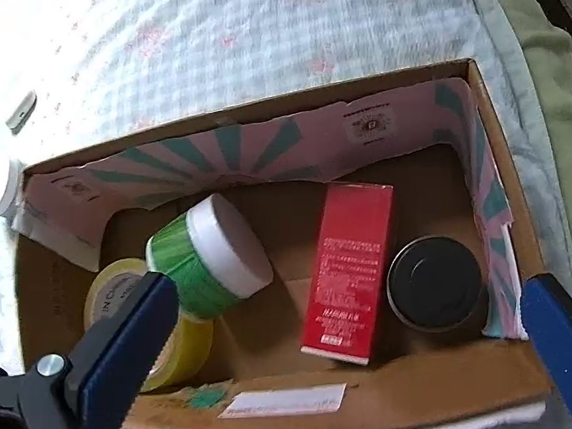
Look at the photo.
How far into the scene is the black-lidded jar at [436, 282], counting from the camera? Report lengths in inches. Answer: 8 in
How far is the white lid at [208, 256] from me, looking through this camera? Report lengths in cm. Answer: 22 cm
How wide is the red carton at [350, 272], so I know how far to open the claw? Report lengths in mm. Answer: 41 mm
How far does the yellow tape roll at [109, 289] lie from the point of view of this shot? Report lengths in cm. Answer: 25 cm
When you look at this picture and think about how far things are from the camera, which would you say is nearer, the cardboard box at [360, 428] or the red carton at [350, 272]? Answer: The cardboard box
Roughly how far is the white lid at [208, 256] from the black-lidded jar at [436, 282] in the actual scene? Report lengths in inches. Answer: 5 in
